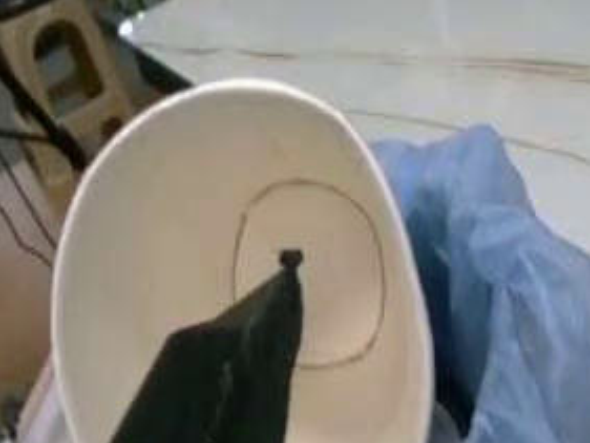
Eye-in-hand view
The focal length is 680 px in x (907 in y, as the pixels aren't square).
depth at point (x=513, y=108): 0.478m
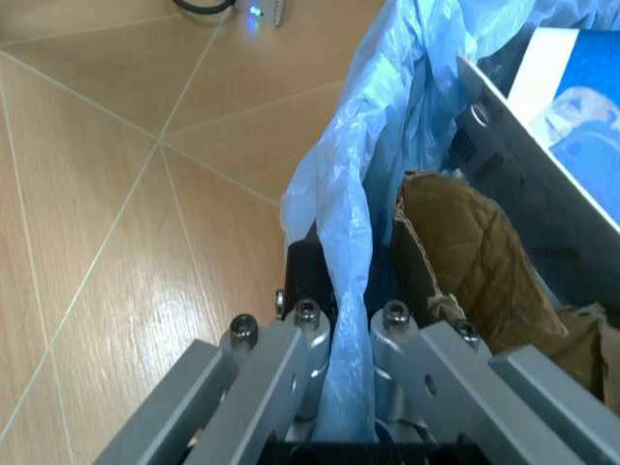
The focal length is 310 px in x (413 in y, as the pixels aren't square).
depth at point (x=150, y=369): 0.315m
